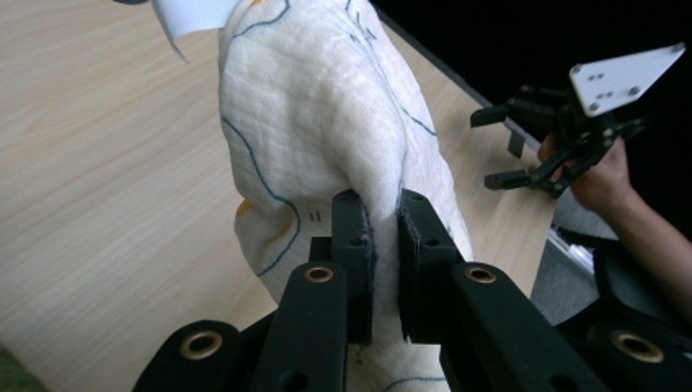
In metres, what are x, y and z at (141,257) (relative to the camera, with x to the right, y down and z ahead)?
(-0.144, 0.043, 0.247)

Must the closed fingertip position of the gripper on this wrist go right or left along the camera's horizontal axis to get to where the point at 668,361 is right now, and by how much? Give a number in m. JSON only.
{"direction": "right", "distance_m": 0.038}

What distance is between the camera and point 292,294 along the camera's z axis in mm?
65

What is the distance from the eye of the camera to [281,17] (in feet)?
0.35

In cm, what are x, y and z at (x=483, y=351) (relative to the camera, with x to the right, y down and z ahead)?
(2.2, 2.5, 5.6)

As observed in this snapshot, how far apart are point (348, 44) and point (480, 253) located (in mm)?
320

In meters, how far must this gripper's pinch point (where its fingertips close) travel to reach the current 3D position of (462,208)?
0.30

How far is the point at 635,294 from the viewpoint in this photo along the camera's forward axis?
43.6 cm

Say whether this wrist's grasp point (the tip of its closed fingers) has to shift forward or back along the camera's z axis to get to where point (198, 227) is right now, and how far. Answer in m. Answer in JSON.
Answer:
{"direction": "forward", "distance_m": 0.158}

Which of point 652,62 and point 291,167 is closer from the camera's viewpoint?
point 291,167

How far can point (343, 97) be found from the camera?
9.7 centimetres

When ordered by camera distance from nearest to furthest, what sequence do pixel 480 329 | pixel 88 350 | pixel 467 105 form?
1. pixel 480 329
2. pixel 88 350
3. pixel 467 105

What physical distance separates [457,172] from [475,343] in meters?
0.38

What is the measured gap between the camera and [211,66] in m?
0.35

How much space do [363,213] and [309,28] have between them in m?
0.06

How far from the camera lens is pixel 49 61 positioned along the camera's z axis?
11.20 inches

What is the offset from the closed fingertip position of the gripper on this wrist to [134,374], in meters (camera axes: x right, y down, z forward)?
(-0.140, 0.103, 0.104)

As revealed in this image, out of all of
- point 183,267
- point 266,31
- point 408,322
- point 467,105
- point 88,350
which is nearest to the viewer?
point 408,322

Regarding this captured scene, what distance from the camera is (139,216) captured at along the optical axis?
25.9 cm

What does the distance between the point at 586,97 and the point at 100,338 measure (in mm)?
432

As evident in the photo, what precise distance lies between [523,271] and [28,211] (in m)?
0.44

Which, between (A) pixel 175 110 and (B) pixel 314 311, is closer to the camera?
(B) pixel 314 311

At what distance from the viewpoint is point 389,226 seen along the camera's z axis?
9.5 cm

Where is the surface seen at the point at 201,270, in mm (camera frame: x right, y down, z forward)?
(-106, 54, 259)

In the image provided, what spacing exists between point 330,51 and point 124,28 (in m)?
0.32

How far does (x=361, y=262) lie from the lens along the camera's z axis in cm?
7.9

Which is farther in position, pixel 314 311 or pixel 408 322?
pixel 408 322
